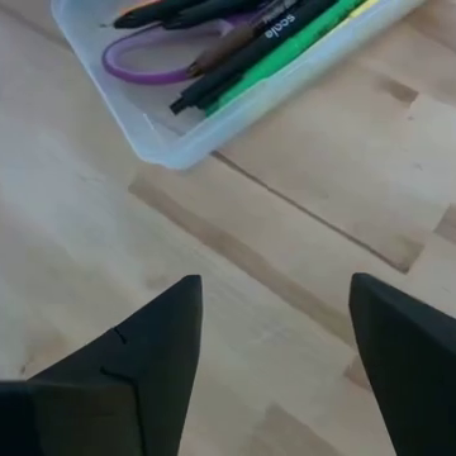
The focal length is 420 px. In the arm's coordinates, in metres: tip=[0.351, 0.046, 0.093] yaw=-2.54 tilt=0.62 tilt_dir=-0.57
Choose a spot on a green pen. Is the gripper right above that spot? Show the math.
Green pen: pixel (314, 31)
Where the gripper would land: (324, 305)
Offset right in the picture ~ 0.002 m
Offset up in the picture ~ 0.146 m
Picture right, in the arm's axes = (cos(yaw), sin(yaw)) = (cos(-2.54), sin(-2.54)) = (-0.824, -0.566)
Picture up, in the arm's axes = (-sin(yaw), cos(yaw)) = (0.566, -0.824)
Move = offset right * picture right + offset up * picture up = 0.002 * (-0.824, -0.566) + 0.146 * (0.566, -0.824) = (0.081, -0.121) m
Target = tip + move = (0.351, 0.046) + (0.081, -0.121) = (0.432, -0.075) m
Length of the move = sqrt(0.081**2 + (-0.121)**2) = 0.146 m
Lined up (within 0.02 m)? 0.146 >= 0.02, so no
